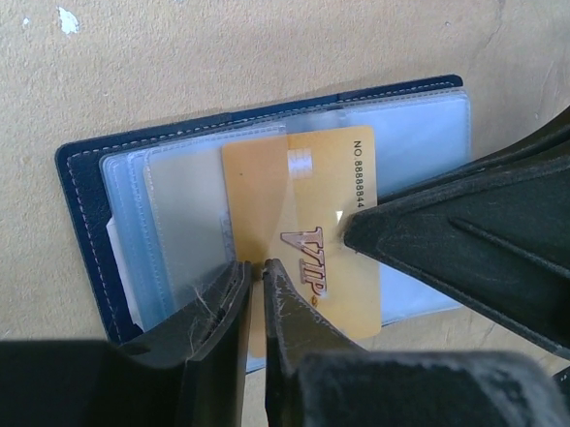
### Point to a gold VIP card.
x=316, y=196

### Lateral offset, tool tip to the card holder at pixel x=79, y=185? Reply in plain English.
My estimate is 5.5 cm to the left.

